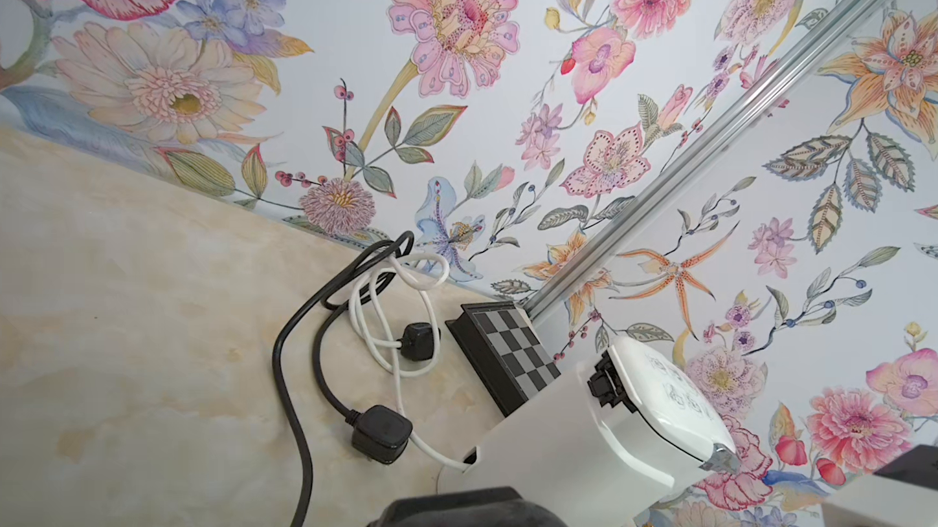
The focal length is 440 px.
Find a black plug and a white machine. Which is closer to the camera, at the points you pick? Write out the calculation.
Black plug: pixel (417, 334), depth ~ 49.8 cm
White machine: pixel (620, 434), depth ~ 33.4 cm
Comparison: 33.4 < 49.8
Closer: white machine
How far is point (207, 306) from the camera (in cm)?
36.3
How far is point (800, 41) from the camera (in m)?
0.72
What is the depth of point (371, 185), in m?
0.56
